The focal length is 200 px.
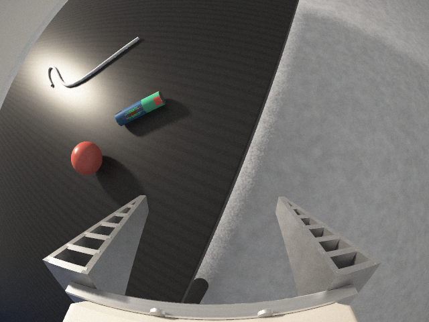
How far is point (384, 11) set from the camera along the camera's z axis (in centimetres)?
105.6

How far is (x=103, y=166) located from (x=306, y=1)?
6.252 feet

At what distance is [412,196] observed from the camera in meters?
0.81

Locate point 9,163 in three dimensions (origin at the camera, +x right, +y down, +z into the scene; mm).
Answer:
(-494, 7, 303)

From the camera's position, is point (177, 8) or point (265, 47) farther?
point (177, 8)

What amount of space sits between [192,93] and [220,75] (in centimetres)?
4.1

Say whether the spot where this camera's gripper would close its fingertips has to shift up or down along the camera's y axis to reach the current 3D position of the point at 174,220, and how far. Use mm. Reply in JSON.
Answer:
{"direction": "down", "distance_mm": 36}

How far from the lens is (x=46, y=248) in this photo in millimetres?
236

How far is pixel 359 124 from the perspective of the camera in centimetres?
96.1

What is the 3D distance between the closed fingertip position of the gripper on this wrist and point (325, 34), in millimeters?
1586

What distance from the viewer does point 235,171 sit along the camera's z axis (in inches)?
8.15

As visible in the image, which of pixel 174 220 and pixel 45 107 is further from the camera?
pixel 45 107

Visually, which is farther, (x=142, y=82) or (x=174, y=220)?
(x=142, y=82)

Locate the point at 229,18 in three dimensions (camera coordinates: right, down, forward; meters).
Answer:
(0.023, -0.215, 0.251)

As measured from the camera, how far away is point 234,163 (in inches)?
8.20

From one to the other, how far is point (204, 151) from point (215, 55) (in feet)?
0.43

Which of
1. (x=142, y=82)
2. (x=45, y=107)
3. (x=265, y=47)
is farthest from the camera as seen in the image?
(x=45, y=107)

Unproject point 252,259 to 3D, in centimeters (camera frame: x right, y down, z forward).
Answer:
(19.2, 50.9, 94.1)

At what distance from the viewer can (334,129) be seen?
987mm

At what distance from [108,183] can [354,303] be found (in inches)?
53.14

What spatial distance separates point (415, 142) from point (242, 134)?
1.45m

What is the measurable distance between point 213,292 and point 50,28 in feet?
4.52

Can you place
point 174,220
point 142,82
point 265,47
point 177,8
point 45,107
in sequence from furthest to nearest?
point 45,107 > point 177,8 > point 142,82 > point 265,47 > point 174,220

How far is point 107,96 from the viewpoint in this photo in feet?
0.86

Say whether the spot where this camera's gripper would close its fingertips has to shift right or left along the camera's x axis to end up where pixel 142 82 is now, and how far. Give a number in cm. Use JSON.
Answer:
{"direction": "left", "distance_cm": 9.9}

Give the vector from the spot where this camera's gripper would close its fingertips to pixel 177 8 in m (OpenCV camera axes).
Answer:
(-0.062, -0.294, 0.153)

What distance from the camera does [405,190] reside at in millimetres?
824
